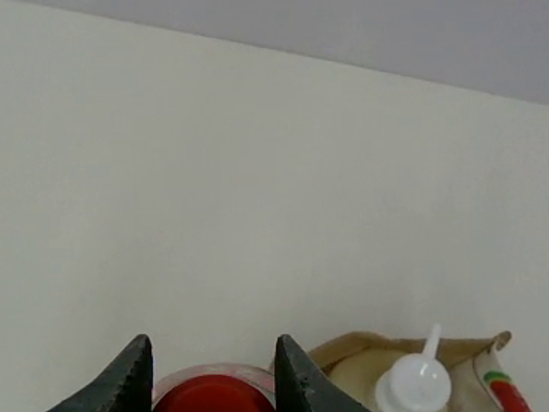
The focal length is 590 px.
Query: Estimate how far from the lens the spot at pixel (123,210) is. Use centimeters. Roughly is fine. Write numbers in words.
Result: Fifty-three centimetres.
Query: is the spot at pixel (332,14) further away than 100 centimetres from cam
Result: No.
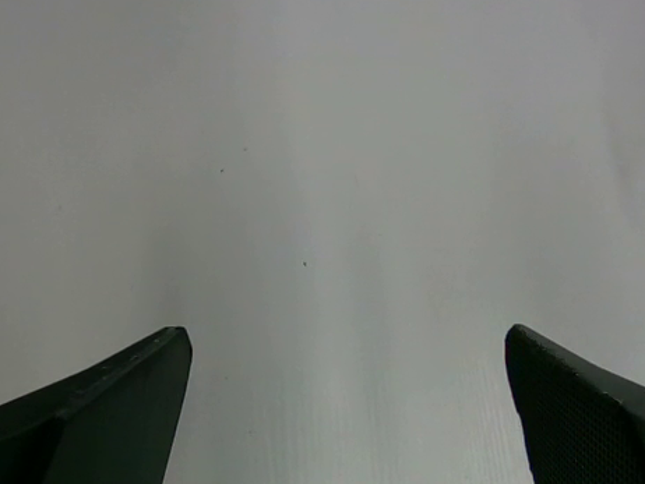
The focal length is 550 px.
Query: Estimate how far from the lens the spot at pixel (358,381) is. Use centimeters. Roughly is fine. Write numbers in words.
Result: Thirty-seven centimetres.
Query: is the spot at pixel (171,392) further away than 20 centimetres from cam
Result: No.
